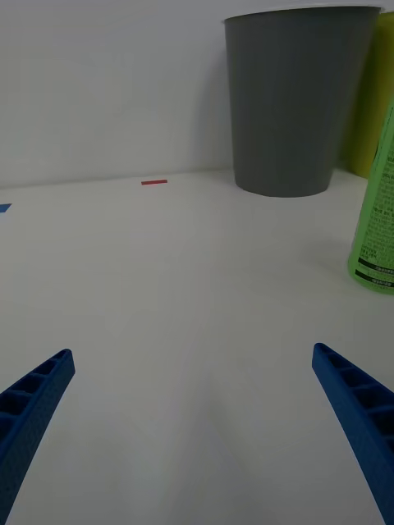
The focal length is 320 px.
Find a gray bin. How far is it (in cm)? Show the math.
Pixel: (295, 98)
Endpoints: (301, 8), (313, 195)
Apparent span = sqrt((313 - 301)^2 + (195 - 8)^2) = 187 px
Physical span ≈ 23.3 cm
Distance from the camera = focal length * physical span / apparent span = 320 * 23.3 / 187 = 39.9 cm
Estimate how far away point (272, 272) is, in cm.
31.2
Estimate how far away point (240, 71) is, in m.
0.43
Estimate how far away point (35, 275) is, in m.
0.33
